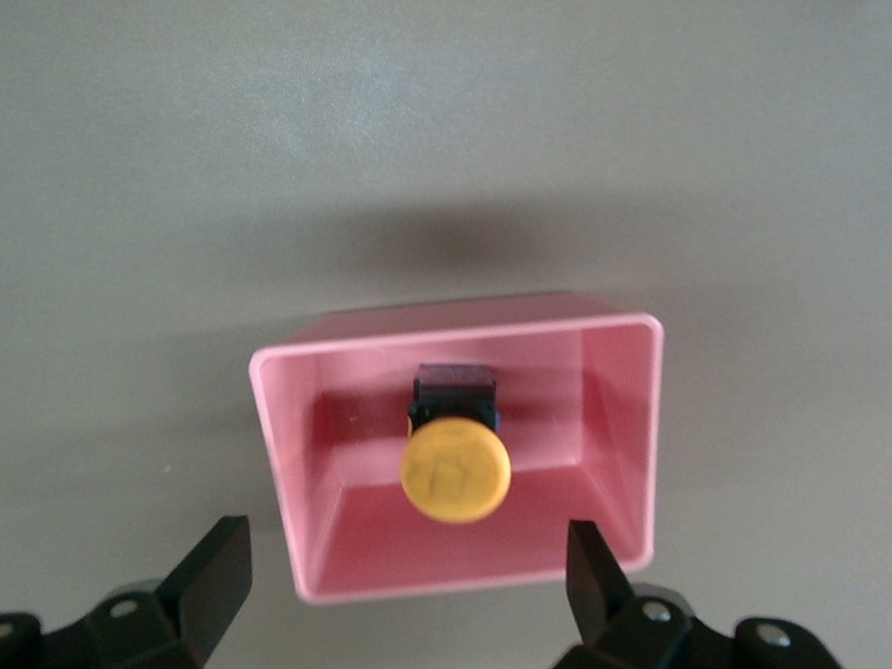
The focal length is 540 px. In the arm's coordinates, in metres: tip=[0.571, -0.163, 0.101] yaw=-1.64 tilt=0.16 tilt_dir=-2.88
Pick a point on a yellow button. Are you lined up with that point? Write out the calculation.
Yellow button: at (456, 471)
Spot straight below the gripper: (413, 486)
Offset right in the image ≈ 0.016 m
Offset up in the image ≈ 0.005 m
Image right, in the arm's axes = (cos(yaw), sin(yaw)) = (cos(-1.64), sin(-1.64)) = (-0.069, -0.998)
Image up, in the arm's axes = (-sin(yaw), cos(yaw)) = (0.998, -0.069)
Move = offset right · image right + offset up · image up = 0.016 · (-0.069, -0.998) + 0.005 · (0.998, -0.069) = (0.004, -0.016) m
New position = tip + move = (0.571, -0.163) + (0.004, -0.016) = (0.575, -0.179) m
Length of the move = √(0.004² + (-0.016)²) = 0.016 m
Lined up (within 0.02 m)? 0.016 < 0.02, so yes
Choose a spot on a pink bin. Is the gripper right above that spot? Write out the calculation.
Pink bin: at (460, 325)
Spot straight below the gripper: (413, 486)
Offset right in the image ≈ 0.018 m
Offset up in the image ≈ 0.051 m
Image right, in the arm's axes = (cos(yaw), sin(yaw)) = (cos(-1.64), sin(-1.64)) = (-0.069, -0.998)
Image up, in the arm's axes = (-sin(yaw), cos(yaw)) = (0.998, -0.069)
Move = offset right · image right + offset up · image up = 0.018 · (-0.069, -0.998) + 0.051 · (0.998, -0.069) = (0.050, -0.021) m
New position = tip + move = (0.571, -0.163) + (0.050, -0.021) = (0.621, -0.184) m
Length of the move = √(0.050² + (-0.021)²) = 0.054 m
Lined up (within 0.02 m)? 0.054 ≥ 0.02, so no
